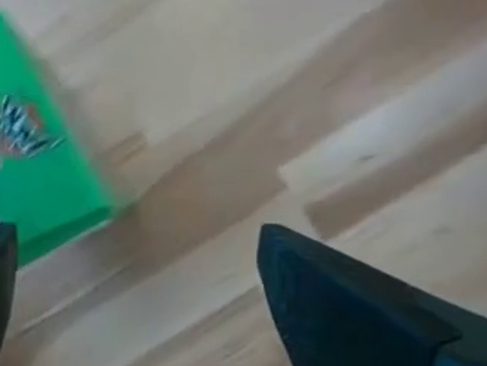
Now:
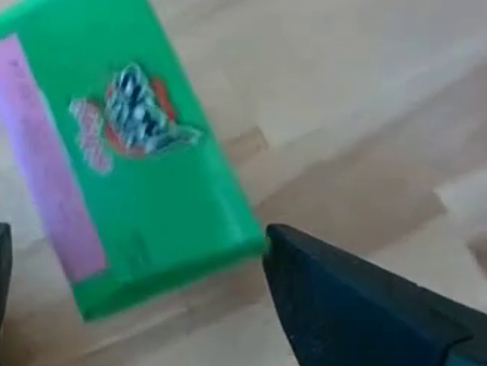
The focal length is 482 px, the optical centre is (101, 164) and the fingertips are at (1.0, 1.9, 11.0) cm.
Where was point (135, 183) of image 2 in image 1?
[18, 174]
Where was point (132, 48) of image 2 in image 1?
[10, 82]
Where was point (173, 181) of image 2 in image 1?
[45, 174]
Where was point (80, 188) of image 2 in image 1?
out of view
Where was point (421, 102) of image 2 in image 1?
[261, 102]
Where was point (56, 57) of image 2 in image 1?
out of view
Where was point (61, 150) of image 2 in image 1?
out of view
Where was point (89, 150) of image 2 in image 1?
out of view
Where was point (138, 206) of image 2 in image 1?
[21, 195]
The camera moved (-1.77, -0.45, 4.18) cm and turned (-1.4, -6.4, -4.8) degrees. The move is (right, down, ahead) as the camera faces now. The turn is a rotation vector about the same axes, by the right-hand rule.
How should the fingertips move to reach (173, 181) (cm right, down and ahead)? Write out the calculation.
In image 1: (45, 174)
Lens distortion: small
Corrected for the turn = (45, 174) rotated by (1.4, 6.4, 4.8) degrees = (99, 160)
Shift in x = 99 - 173 = -74 px
Pixels from centre = 99 - 101 = -2 px
Depth = (focal length · move right - pixels from centre · move ahead) / shift = (482 · (-1.77) - (-2) · 4.18) / (-74) = (-853.14 - (-8.36)) / (-74) = -844.78 / (-74) = 11.4 cm
Right of the camera = (x - centre x) · depth / focal length = (173 - 101) · 11.4 / 482 = 1.7 cm
Down from the camera = (y - centre y) · depth / focal length = (181 - 164) · 11.4 / 482 = 0.4 cm
Offset = (right, down, depth) - fingertips = (1.7, 0.4, 11.4) - (1.0, 1.9, 11.0) = (0.7, -1.5, 0.4) cm
Between the fingers? maybe
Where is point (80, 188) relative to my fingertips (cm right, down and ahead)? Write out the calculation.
In image 1: out of view, so can't triangulate
Depth ≈ 11.0 cm
Right of the camera = (x - centre x) · depth / focal length = (80 - 101) · 11.0 / 482 = -0.5 cm
Down from the camera = (y - centre y) · depth / focal length = (188 - 164) · 11.0 / 482 = 0.5 cm
Offset = (right, down, depth) - fingertips = (-0.5, 0.5, 11.0) - (1.0, 1.9, 11.0) = (-1.5, -1.4, 0.0) cm
Between the fingers? maybe
